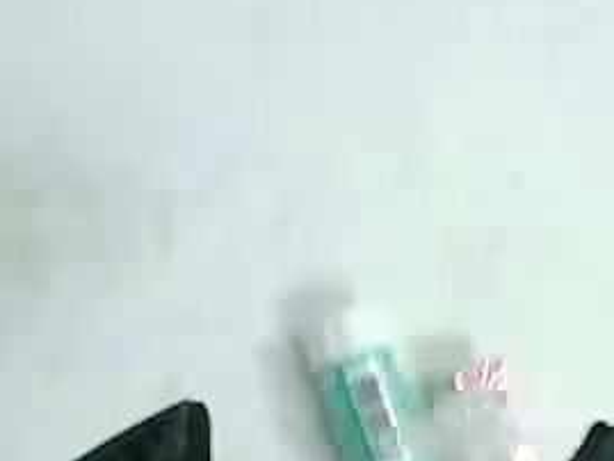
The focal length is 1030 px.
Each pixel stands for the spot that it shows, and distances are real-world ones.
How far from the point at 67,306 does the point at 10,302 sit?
0.048ft

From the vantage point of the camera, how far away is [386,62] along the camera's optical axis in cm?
31.5

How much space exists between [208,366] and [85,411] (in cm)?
3.4

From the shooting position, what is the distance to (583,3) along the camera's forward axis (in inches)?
13.21

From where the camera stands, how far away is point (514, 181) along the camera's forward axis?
0.305 meters

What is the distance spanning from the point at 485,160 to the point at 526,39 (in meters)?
0.046

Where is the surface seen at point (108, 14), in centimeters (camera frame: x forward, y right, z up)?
(30.6, -5.8, 6.3)

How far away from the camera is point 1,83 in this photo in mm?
290

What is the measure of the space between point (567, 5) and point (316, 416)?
15.9 cm

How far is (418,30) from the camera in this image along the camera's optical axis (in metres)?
0.321

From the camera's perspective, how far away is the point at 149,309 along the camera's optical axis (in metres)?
0.271

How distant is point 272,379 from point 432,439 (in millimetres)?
45

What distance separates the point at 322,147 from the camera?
0.299 m

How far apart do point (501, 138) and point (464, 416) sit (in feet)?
0.288

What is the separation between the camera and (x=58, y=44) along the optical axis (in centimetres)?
29.9

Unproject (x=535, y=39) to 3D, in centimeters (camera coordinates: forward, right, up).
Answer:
(32.7, 7.1, 5.9)

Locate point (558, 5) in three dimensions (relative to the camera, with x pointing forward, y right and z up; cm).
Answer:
(33.4, 7.9, 7.1)

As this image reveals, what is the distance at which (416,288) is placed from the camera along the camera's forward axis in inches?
11.27
